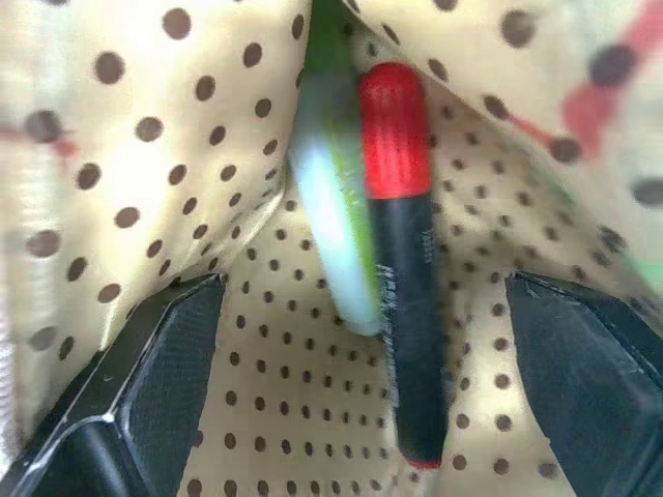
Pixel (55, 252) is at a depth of 6.0 centimeters.
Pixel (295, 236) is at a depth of 13.0 centimeters.
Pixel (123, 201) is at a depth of 6.6 centimeters.
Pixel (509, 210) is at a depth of 10.5 centimeters.
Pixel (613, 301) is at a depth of 7.2 centimeters.
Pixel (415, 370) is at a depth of 10.4 centimeters.
